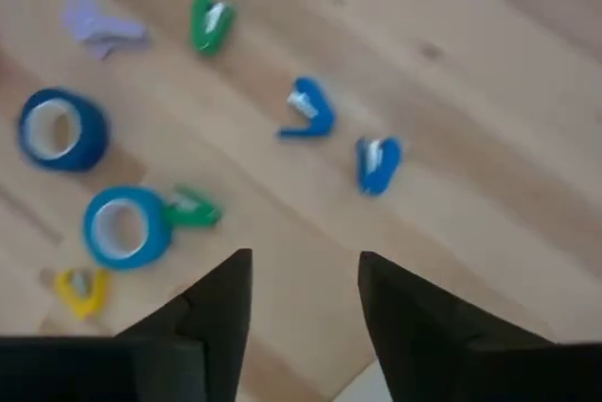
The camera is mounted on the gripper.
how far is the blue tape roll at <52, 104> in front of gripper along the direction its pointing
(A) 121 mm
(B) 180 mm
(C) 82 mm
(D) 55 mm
B
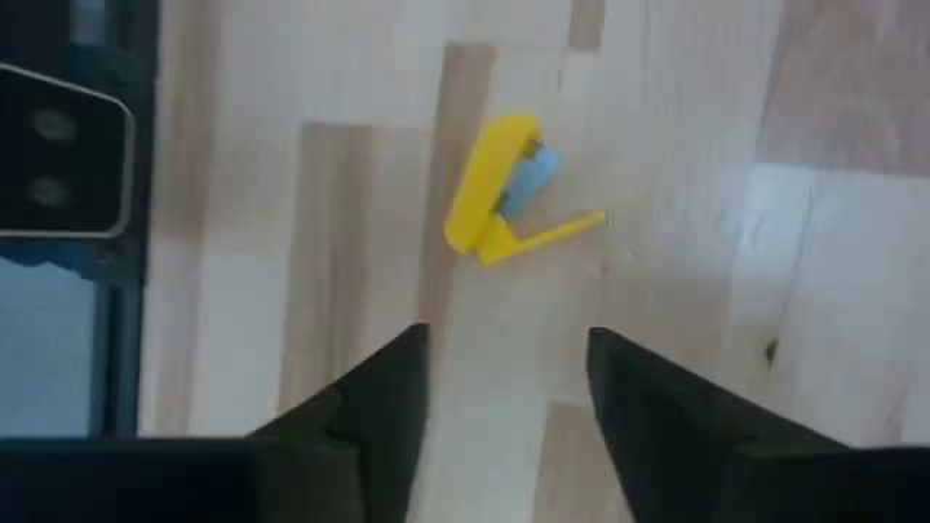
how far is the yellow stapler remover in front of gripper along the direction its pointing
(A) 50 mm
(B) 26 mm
B
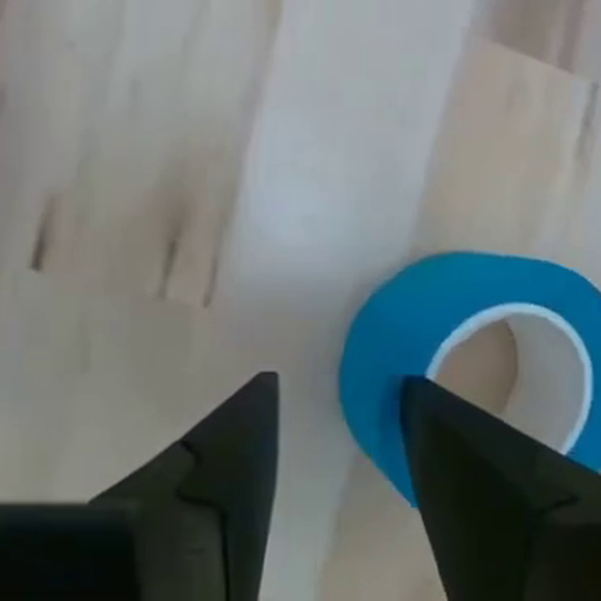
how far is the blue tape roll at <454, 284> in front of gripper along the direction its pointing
18 mm
